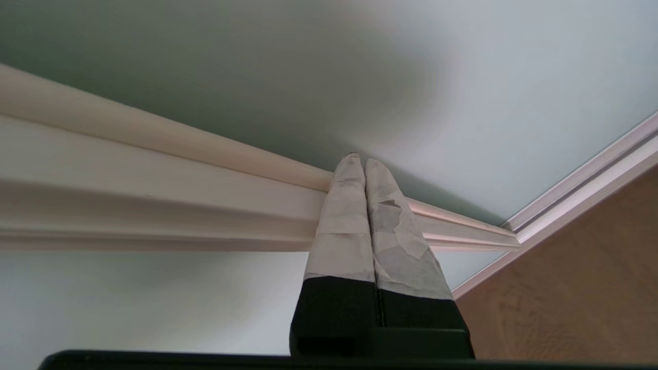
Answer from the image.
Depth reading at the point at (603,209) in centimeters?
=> approximately 57.9 centimetres
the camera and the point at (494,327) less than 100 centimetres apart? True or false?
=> true
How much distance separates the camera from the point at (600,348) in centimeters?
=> approximately 54.8 centimetres
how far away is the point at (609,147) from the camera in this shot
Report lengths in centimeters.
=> approximately 52.6 centimetres
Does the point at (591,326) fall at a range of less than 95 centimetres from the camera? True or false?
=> true
